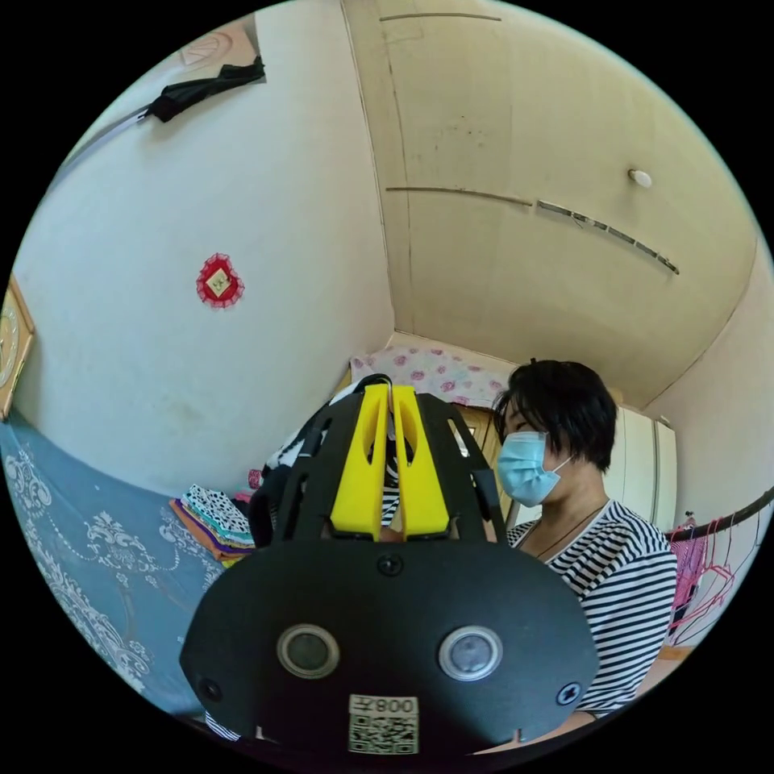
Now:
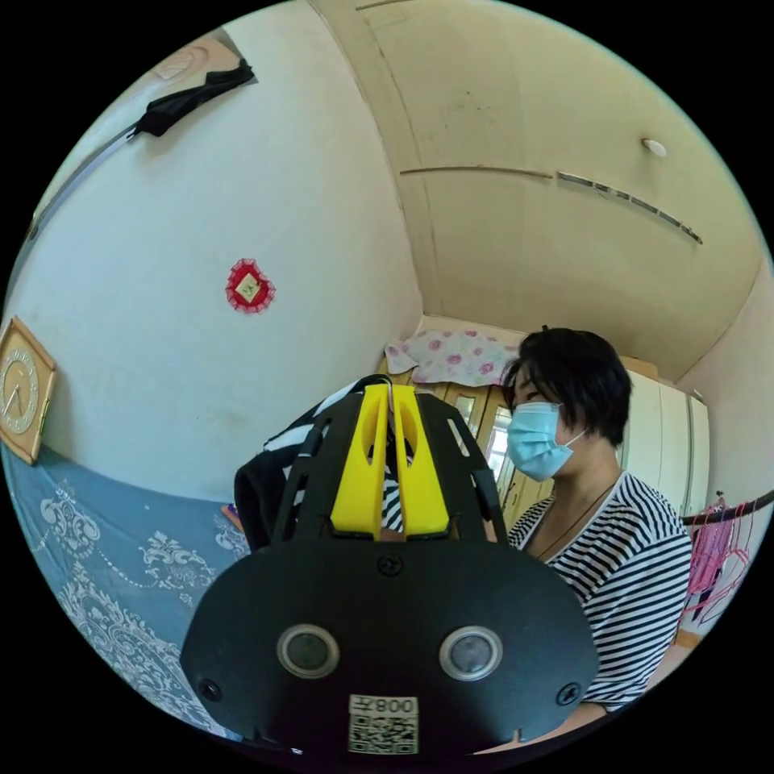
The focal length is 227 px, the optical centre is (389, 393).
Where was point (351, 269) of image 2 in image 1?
[323, 277]
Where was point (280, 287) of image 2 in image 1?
[249, 286]
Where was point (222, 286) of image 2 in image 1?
[193, 278]
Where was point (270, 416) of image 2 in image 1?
[226, 414]
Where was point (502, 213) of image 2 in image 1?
[479, 237]
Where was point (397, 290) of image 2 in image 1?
[368, 304]
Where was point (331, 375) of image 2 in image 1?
[293, 380]
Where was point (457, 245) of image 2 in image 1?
[432, 265]
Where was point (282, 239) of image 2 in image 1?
[258, 239]
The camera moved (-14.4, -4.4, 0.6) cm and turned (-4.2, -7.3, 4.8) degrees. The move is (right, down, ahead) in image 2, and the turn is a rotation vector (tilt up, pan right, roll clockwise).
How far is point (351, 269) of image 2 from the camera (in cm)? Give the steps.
Match in image 1: (323, 277)
Lens distortion: too large to triangulate
Depth ≈ 240.7 cm
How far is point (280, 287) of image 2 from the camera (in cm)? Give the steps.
Match in image 1: (249, 286)
Lens distortion: too large to triangulate
Depth ≈ 172.7 cm
